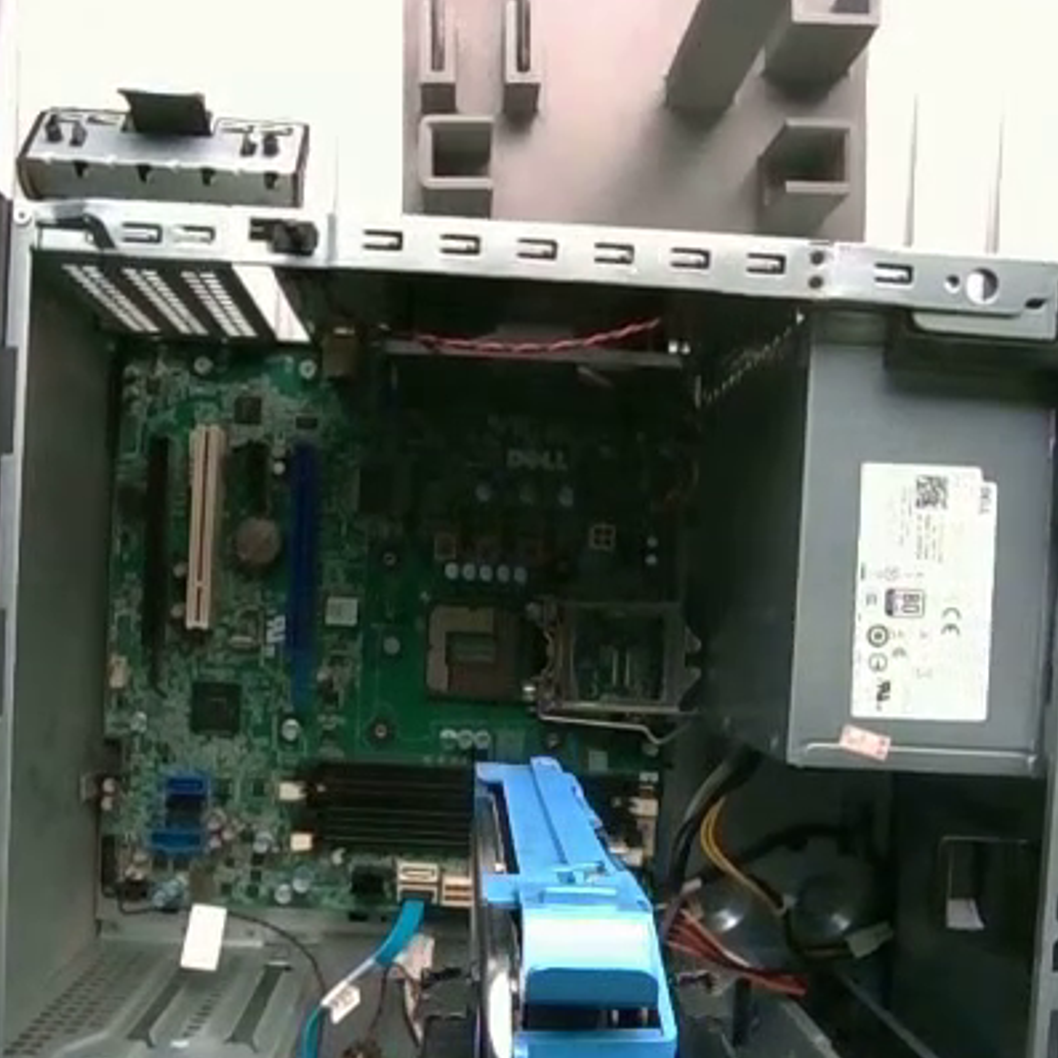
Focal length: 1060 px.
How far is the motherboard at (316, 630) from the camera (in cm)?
45.3
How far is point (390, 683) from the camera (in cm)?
45.9
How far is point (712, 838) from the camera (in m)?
0.43
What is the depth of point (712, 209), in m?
0.47
